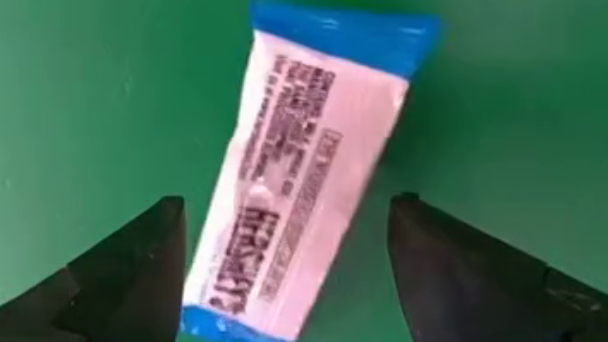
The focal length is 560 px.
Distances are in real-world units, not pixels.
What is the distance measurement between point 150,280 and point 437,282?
4.3cm

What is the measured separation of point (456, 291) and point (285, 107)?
0.045 meters

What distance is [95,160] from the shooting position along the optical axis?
0.439 ft

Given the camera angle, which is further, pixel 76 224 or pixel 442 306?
pixel 76 224

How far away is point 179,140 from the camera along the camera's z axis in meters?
0.129

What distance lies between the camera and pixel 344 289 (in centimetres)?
14.4

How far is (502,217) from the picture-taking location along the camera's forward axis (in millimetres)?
130

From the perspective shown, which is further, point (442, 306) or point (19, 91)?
point (19, 91)

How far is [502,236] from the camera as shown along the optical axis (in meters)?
0.132

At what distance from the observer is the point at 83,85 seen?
0.124 metres

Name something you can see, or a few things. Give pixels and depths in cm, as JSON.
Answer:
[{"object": "blue-and-white bar", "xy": [311, 179], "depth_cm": 11.3}]

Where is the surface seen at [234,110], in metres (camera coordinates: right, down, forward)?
(-0.016, -0.014, 0.124)

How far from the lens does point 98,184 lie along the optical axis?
0.137 metres

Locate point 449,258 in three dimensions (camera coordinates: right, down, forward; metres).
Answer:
(0.021, 0.013, 0.085)

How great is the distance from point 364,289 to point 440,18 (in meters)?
0.069

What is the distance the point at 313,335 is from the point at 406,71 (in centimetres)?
8.2

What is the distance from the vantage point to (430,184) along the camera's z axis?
128mm

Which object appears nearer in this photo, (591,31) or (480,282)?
(480,282)
